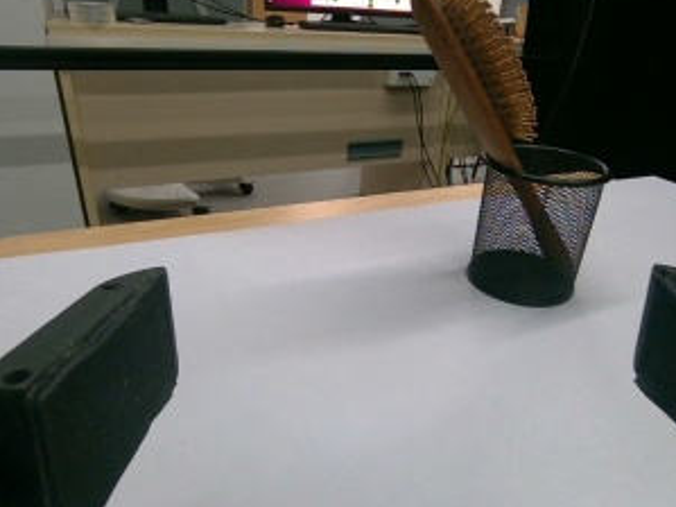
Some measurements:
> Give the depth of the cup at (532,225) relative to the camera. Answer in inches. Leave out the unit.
12.9
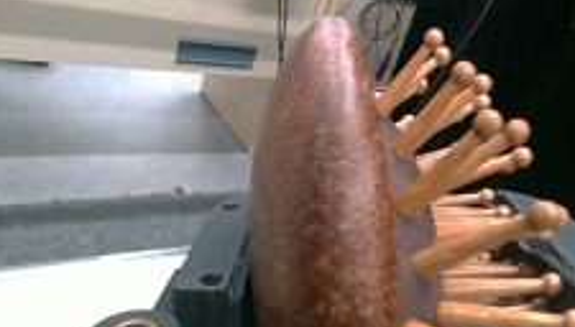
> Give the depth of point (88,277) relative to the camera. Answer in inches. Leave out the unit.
14.6
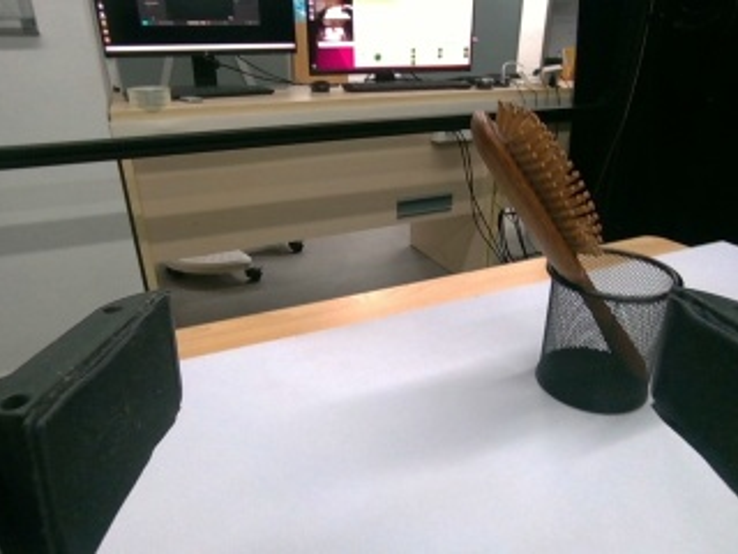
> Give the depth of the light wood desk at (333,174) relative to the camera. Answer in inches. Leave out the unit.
60.4
